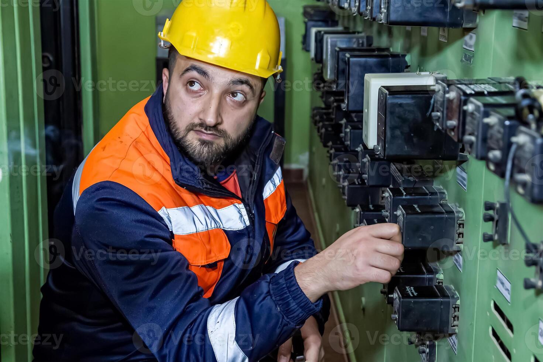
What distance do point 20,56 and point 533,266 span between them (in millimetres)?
1533

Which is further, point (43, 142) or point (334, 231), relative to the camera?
point (334, 231)

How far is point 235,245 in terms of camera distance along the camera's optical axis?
148cm

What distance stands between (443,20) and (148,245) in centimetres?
77

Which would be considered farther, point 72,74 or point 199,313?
point 72,74

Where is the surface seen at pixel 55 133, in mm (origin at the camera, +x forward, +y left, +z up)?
(2725, 1024, 225)

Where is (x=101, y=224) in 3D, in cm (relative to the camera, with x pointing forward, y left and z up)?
(125, 37, -10)

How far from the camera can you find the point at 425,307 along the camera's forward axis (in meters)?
1.24

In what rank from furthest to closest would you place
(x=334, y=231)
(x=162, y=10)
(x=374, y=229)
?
(x=162, y=10) > (x=334, y=231) > (x=374, y=229)

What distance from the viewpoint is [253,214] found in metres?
1.54

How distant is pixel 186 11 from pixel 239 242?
610mm

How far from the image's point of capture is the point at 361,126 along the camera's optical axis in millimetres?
1913

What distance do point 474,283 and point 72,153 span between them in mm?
2386

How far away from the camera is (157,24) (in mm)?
3420

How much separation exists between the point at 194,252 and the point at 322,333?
491 millimetres

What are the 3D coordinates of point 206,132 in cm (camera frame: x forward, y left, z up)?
(146, 17, 12)

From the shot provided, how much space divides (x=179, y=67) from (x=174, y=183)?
1.01ft

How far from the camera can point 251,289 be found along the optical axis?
1.25 m

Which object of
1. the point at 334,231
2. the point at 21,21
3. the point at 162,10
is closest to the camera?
the point at 21,21

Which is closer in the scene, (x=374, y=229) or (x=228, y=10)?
(x=374, y=229)

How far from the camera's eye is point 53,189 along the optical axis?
2.60 metres

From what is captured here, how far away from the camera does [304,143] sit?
4578mm

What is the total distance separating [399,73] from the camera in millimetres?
1344
